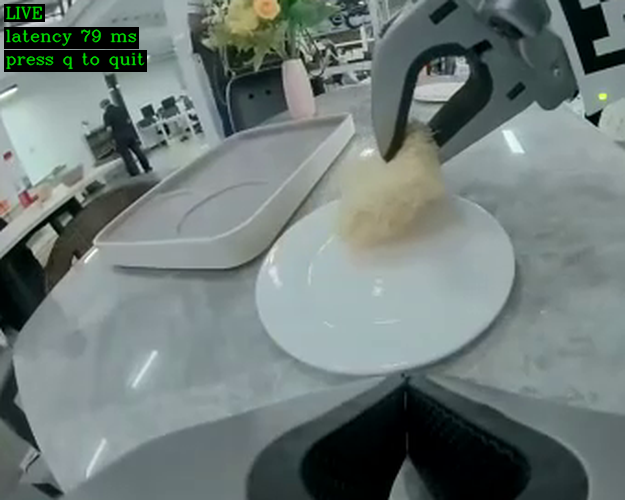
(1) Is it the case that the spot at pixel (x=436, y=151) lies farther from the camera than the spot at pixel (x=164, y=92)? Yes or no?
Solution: No
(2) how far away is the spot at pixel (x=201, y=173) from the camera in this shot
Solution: About 39.9 cm
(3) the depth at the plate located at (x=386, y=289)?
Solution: About 14.6 cm
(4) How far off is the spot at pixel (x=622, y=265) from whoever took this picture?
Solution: About 9.8 cm
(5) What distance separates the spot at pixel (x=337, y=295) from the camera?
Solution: About 15.4 cm
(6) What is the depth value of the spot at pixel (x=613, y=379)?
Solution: About 6.6 cm
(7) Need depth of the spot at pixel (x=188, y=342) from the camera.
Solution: About 17.3 cm
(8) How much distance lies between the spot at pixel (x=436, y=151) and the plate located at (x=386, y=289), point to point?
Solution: About 9.4 cm
